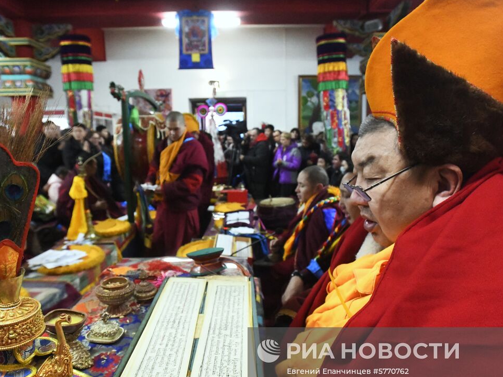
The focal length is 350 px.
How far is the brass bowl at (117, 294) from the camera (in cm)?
127.3
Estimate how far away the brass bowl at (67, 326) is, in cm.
101.8
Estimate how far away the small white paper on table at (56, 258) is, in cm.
220.3
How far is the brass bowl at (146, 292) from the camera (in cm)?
138.7
